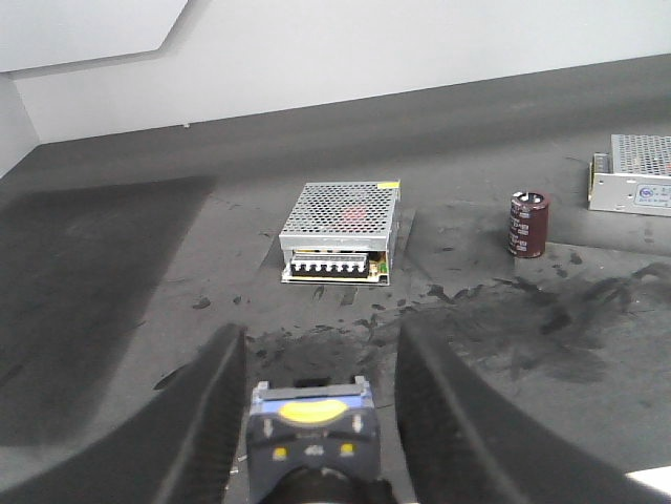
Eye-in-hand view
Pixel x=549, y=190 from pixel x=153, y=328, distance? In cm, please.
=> 41.4 cm
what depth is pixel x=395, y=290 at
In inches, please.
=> 17.1 in
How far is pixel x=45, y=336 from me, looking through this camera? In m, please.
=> 0.443 m
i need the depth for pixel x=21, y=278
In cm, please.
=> 53.0 cm
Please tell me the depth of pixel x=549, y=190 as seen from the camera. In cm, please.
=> 54.6 cm
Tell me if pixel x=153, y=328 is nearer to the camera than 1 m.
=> Yes
